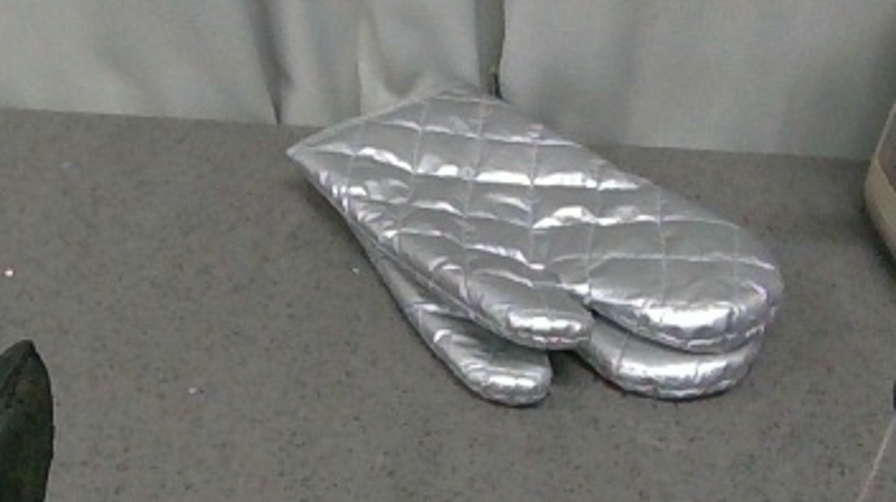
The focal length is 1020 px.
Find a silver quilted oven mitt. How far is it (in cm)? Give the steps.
Location: (511, 226)
Edges: (327, 129), (751, 354)
Apparent span = √((751 - 327)² + (354 - 129)²) = 480 px
Actual span ≈ 27.2 cm
Depth = focal length · actual span / apparent span = 1020 · 27.2 / 480 = 57.8 cm
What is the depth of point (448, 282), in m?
0.50
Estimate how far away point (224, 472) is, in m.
0.45
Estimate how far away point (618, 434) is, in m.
0.47
